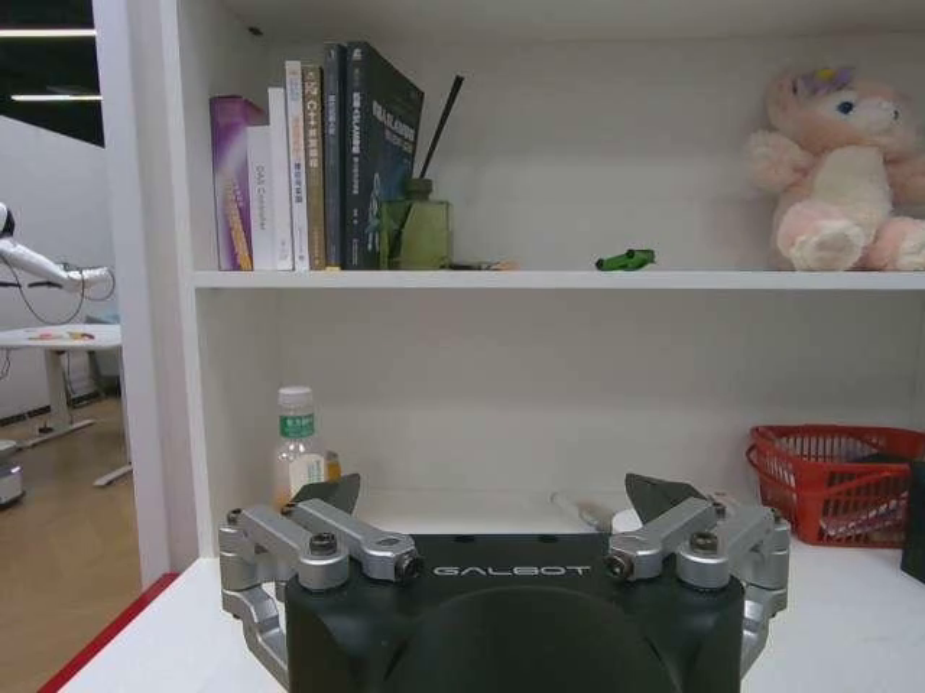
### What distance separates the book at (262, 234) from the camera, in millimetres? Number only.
689

